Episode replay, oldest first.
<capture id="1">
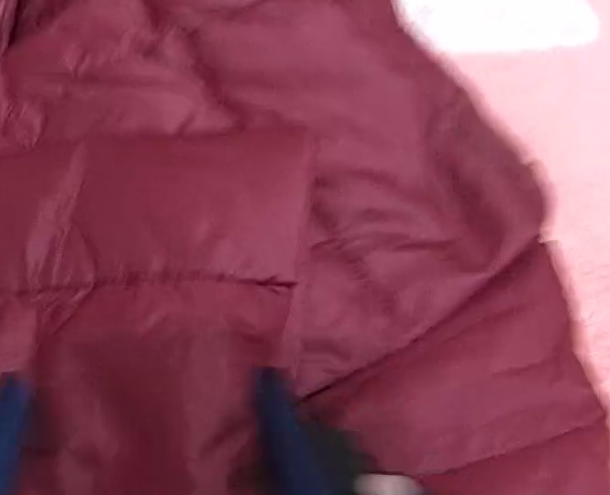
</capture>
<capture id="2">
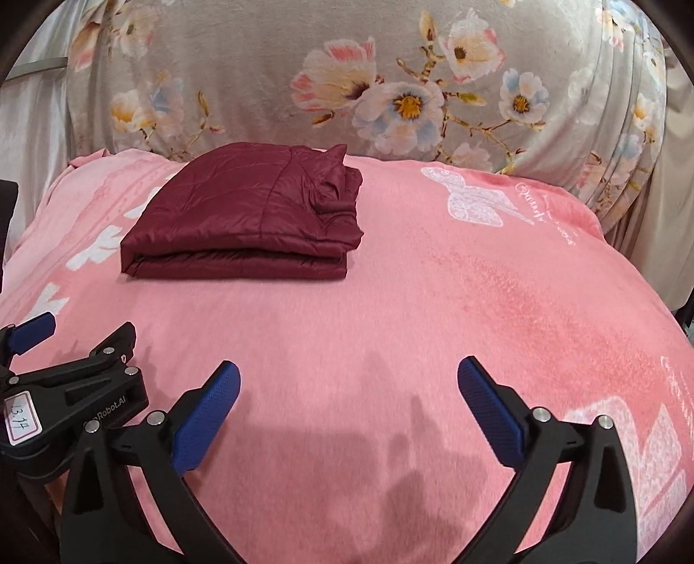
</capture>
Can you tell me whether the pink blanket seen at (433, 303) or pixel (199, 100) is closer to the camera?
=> The pink blanket seen at (433, 303).
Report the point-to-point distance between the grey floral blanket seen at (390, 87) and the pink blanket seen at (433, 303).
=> Approx. 0.494 m.
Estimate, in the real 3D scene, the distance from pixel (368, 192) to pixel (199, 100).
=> Approx. 0.467 m.
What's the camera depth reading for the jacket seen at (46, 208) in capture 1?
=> Approx. 0.135 m.
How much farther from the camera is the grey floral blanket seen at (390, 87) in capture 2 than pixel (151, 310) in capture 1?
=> 0.338 m.
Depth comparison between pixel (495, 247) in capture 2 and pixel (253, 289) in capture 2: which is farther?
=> Pixel (495, 247) in capture 2.
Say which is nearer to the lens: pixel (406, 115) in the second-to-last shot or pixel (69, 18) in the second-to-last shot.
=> Pixel (406, 115) in the second-to-last shot.
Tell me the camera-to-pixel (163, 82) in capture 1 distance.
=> Approx. 0.178 m.
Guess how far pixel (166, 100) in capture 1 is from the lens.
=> Approx. 0.175 m.
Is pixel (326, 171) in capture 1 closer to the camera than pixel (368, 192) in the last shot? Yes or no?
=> Yes.
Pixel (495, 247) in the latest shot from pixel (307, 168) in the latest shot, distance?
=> Approx. 0.271 m.
